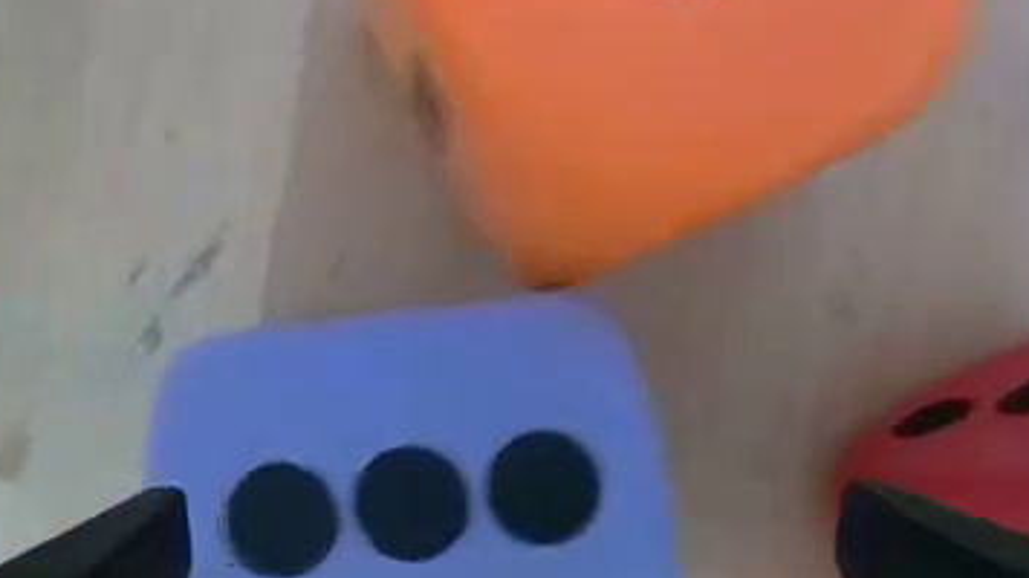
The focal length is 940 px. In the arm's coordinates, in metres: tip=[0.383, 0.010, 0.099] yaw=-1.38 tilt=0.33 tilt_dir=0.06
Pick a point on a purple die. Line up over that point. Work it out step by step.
Purple die: pixel (414, 564)
Going straight down, the gripper lands at: (495, 488)
Offset right in the image ≈ -0.011 m
Offset up in the image ≈ -0.011 m
Image right, in the arm's axes = (cos(yaw), sin(yaw)) = (cos(-1.38), sin(-1.38)) = (0.190, -0.982)
Image up, in the arm's axes = (-sin(yaw), cos(yaw)) = (0.982, 0.190)
Move = offset right × image right + offset up × image up = -0.011 × (0.190, -0.982) + (-0.011) × (0.982, 0.190) = (-0.013, 0.009) m
New position = tip + move = (0.383, 0.010) + (-0.013, 0.009) = (0.370, 0.019) m
Distance to move = √((-0.013)² + 0.009²) = 0.016 m
Lined up already (within 0.02 m)? 0.016 < 0.02, so yes
